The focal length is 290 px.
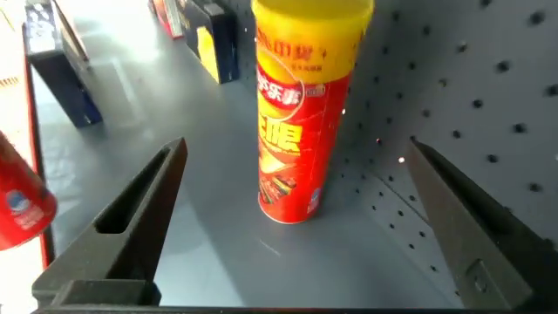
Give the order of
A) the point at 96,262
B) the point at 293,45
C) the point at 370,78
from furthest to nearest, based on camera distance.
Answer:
the point at 370,78, the point at 293,45, the point at 96,262

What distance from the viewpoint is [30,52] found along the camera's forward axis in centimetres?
31.3

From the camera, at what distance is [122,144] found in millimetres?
387

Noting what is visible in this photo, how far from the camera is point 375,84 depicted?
234mm

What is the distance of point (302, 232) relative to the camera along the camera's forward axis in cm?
30.7

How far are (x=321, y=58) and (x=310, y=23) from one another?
2.1 cm

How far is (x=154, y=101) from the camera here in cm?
44.8

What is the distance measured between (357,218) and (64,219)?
323 mm

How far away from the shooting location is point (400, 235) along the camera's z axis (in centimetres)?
29.0

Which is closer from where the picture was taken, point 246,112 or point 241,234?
point 241,234

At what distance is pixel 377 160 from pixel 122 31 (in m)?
0.584

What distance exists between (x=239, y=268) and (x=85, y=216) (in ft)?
0.599

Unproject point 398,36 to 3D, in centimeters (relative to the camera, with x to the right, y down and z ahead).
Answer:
(8.4, -8.5, 19.9)

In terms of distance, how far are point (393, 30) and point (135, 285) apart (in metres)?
0.213

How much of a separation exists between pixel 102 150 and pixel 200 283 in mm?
234

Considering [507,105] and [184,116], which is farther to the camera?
[184,116]

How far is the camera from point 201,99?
0.454 metres

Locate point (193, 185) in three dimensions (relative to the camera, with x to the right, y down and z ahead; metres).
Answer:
(-0.102, 0.034, 0.345)

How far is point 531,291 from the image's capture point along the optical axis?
6.2cm

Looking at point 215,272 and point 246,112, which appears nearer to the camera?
point 215,272

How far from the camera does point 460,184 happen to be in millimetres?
93

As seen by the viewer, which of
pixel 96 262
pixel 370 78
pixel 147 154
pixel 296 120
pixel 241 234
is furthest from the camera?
pixel 147 154

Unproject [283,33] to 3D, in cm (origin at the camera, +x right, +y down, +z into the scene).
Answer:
(0.3, -6.5, 14.9)
